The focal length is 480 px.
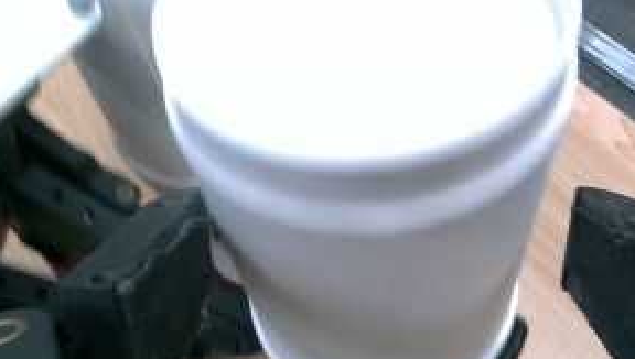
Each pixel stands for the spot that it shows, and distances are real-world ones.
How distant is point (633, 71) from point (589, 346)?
1076mm

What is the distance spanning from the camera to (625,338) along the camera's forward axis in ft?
0.249

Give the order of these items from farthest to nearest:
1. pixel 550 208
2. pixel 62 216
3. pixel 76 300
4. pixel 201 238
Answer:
pixel 550 208 → pixel 62 216 → pixel 201 238 → pixel 76 300

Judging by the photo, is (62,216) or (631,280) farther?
(62,216)

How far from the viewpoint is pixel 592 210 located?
0.084 meters

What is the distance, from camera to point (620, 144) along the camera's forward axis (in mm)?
338

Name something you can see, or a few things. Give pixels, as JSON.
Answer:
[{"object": "top cup", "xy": [369, 146]}]

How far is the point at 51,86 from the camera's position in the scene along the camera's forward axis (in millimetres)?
428

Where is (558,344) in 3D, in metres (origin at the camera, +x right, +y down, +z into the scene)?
(0.144, 0.098, 0.273)

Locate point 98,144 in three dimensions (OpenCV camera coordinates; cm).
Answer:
(-17.2, -2.8, 39.1)

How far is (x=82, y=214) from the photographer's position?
0.514 ft

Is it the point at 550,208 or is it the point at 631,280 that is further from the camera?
the point at 550,208

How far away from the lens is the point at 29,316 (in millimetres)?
64

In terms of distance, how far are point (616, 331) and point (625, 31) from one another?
1.361 meters

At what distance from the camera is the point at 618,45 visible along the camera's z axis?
1.137 metres

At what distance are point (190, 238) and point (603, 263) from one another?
0.235ft

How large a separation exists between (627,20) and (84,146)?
131.0 cm

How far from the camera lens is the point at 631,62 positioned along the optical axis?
3.628ft
